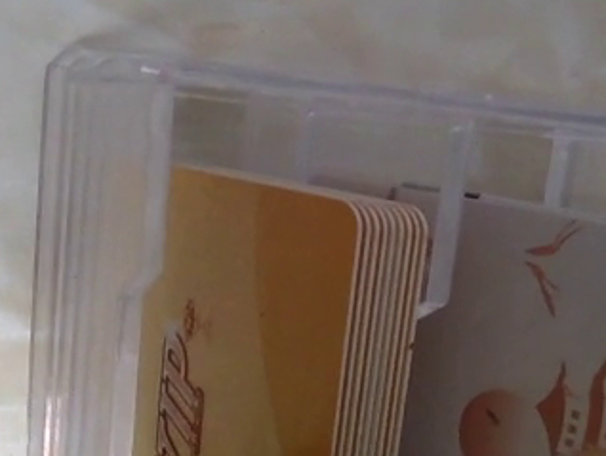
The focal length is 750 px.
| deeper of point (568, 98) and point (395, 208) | point (568, 98) |
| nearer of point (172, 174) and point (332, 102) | point (172, 174) |
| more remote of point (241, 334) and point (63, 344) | point (63, 344) |
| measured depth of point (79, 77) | 12.4cm |
